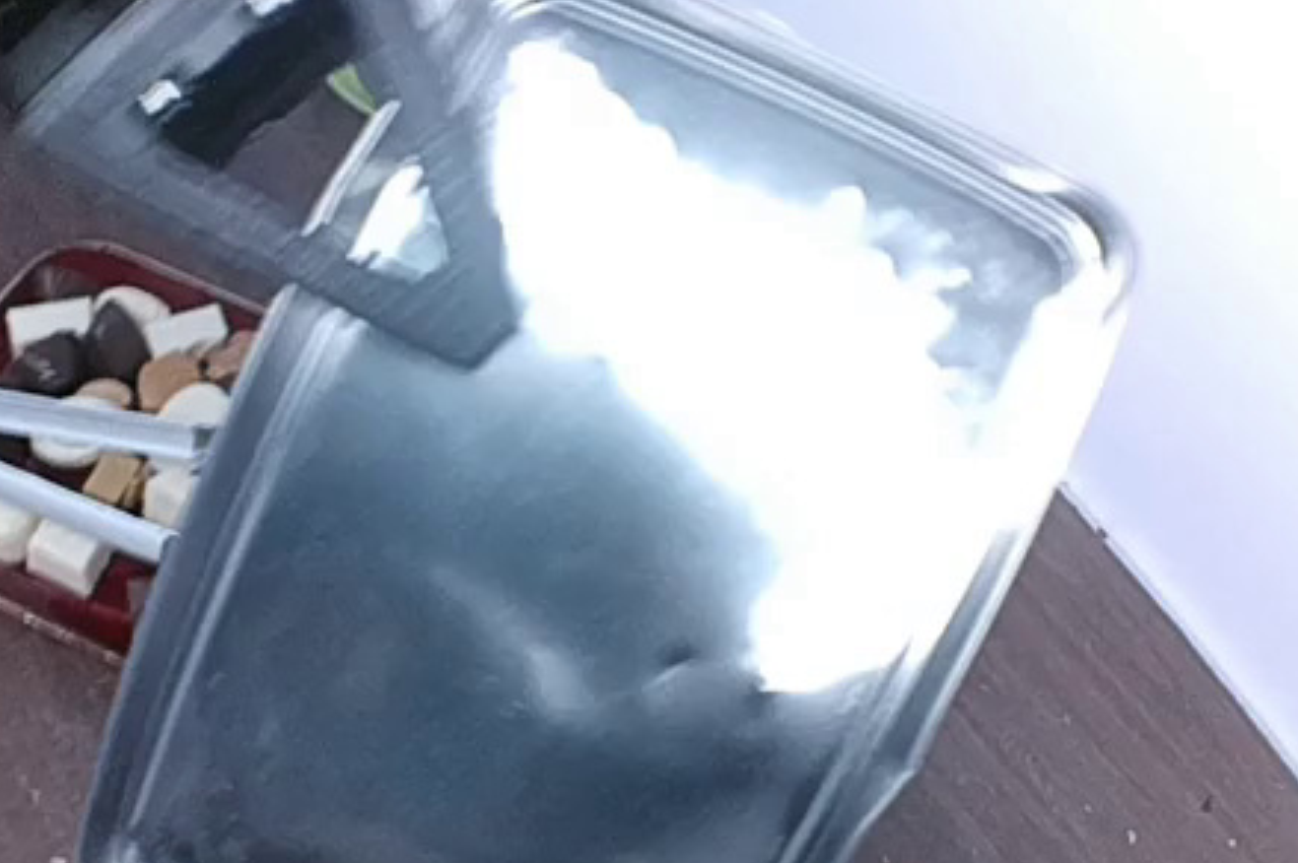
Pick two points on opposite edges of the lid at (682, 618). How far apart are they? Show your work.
True size ≈ 12.3 cm
Edge pixels: (240, 393), (925, 742)
Size in pixels = √((925 - 240)² + (742 - 393)²) = 769 px
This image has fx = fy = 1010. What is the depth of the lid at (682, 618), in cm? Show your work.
Distance = focal length × true size / size in pixels = 1010 × 12.3 / 769 = 16.2 cm
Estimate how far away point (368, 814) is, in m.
0.159
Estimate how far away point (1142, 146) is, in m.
0.508
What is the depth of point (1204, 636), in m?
0.582
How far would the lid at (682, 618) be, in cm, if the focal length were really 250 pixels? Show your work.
Distance = focal length × true size / size in pixels = 250 × 12.3 / 769 = 4.0 cm
